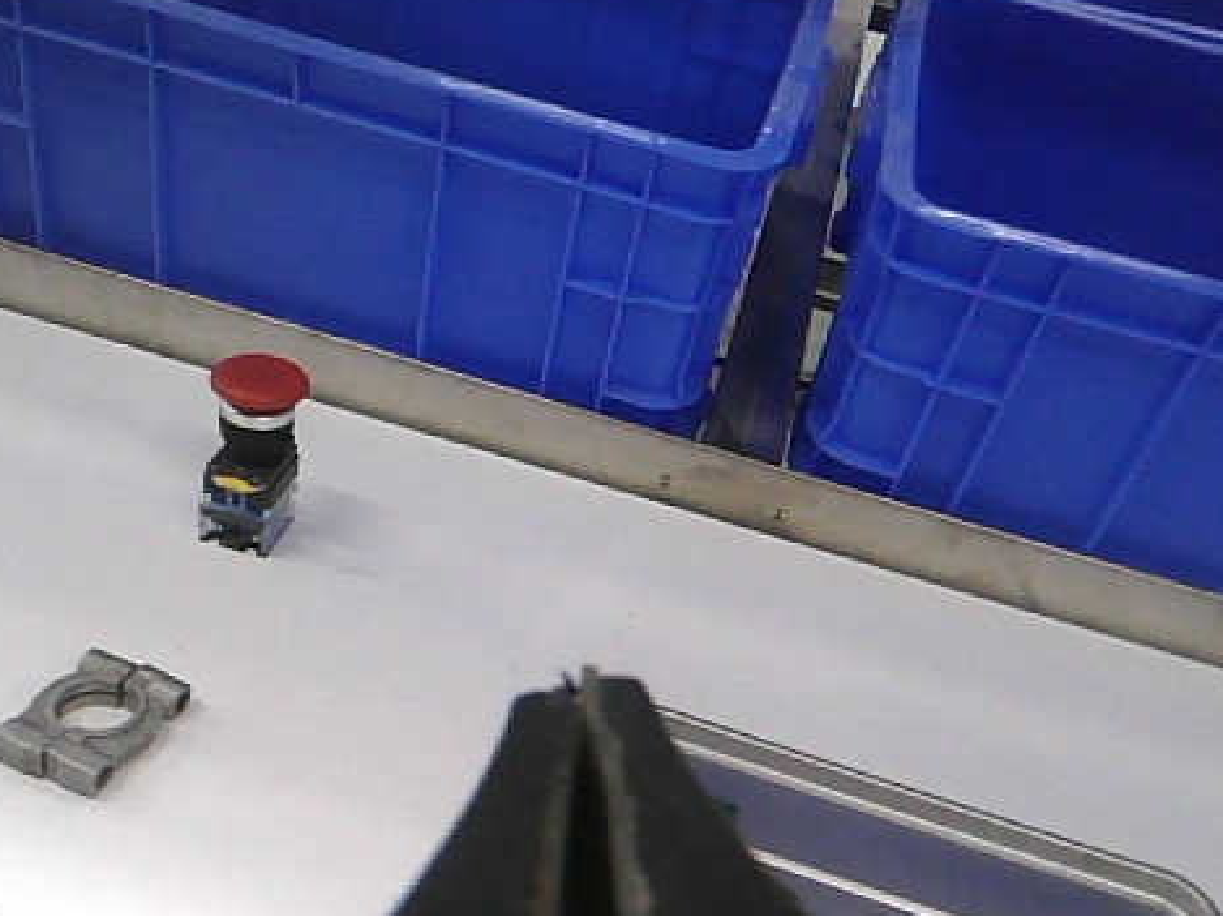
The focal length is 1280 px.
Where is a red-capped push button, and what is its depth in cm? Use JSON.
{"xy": [256, 382], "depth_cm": 50.8}
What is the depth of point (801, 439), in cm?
63.3
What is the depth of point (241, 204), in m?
0.61
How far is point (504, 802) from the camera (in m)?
0.09
